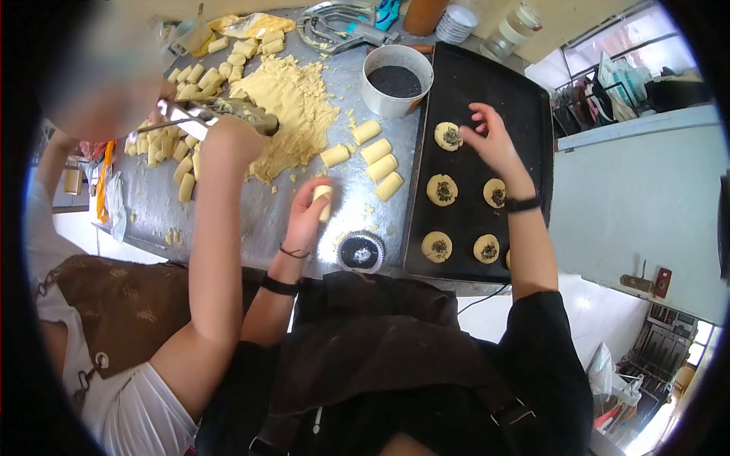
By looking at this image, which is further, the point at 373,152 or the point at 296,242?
the point at 373,152

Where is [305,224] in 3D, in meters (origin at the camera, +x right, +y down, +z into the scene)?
(-0.127, -0.006, 0.380)

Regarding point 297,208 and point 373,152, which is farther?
point 373,152

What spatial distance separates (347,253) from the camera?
532 millimetres

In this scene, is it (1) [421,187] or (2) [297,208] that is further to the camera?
(1) [421,187]

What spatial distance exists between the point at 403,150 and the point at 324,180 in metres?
0.219

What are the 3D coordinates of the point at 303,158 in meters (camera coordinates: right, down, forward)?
(-0.173, -0.156, 0.487)

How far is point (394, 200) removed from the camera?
540 millimetres

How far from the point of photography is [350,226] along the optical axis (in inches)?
21.02

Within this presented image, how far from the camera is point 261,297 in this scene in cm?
35.6

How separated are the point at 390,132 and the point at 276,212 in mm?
328

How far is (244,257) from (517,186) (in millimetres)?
596

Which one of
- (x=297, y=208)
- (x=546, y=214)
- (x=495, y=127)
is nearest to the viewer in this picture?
(x=495, y=127)

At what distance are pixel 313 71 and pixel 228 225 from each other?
18.55 inches

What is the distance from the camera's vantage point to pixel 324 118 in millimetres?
488

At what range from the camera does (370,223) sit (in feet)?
1.763

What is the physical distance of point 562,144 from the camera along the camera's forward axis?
1.245 meters

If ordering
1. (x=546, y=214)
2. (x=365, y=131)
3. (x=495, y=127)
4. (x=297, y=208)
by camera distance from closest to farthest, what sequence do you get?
1. (x=495, y=127)
2. (x=297, y=208)
3. (x=365, y=131)
4. (x=546, y=214)

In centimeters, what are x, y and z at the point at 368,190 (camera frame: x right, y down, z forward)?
(-3.0, -8.6, 52.9)

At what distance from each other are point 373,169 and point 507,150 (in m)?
0.287

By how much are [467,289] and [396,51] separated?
1.989 feet

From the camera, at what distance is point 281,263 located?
37.3 cm

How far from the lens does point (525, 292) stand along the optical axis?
1.035 feet
